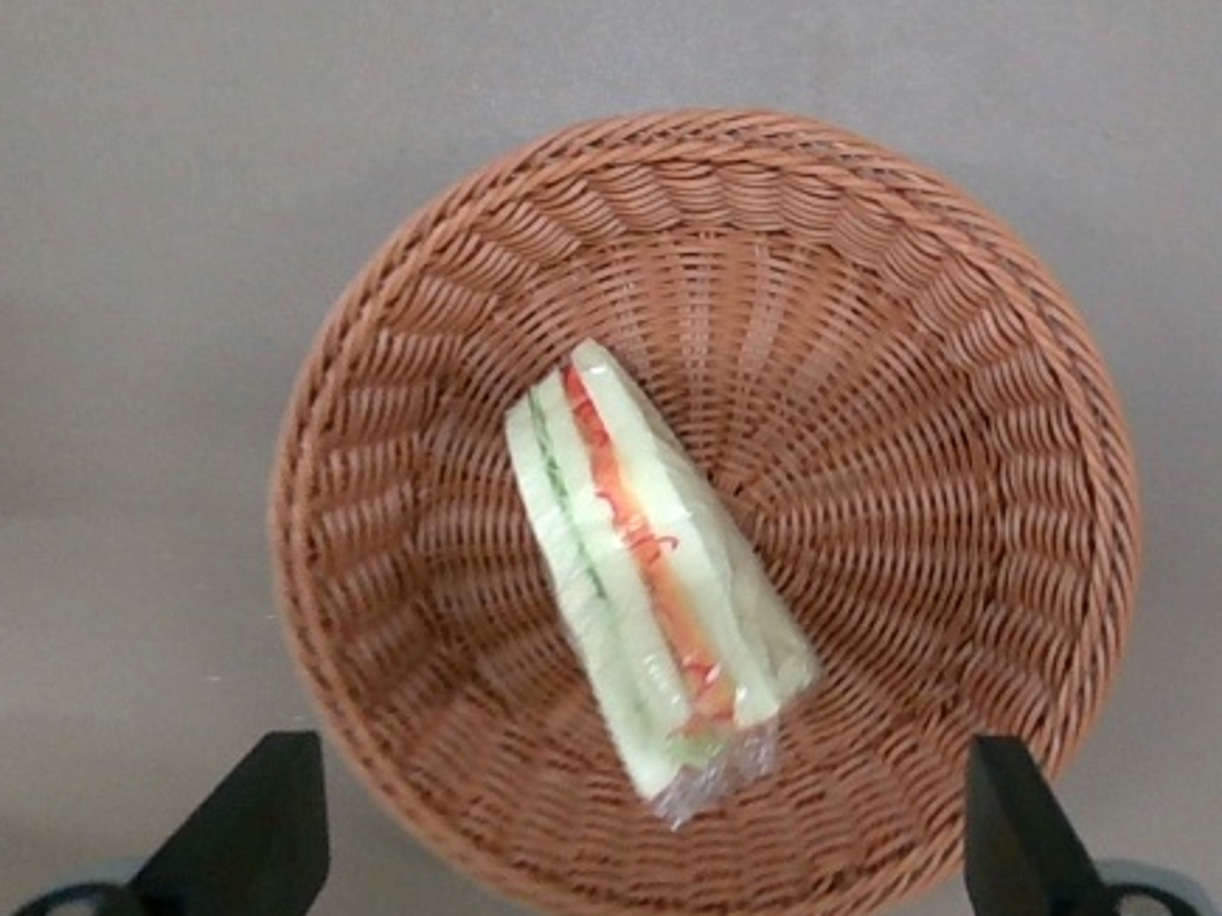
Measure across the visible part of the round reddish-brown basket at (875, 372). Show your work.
Physical span: about 29.0 cm
Opposite edges: (397, 812), (1007, 234)
Span in pixels = sqrt((1007 - 397)^2 + (812 - 234)^2) = 840 px
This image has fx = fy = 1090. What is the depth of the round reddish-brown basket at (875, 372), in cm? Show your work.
Distance from the camera = focal length * physical span / span in pixels = 1090 * 29.0 / 840 = 37.6 cm
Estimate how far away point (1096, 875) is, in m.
0.115
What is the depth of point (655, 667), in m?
0.308
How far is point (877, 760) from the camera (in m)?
0.415
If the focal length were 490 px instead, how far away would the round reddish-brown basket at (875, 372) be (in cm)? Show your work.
Distance from the camera = focal length * physical span / span in pixels = 490 * 29.0 / 840 = 16.9 cm
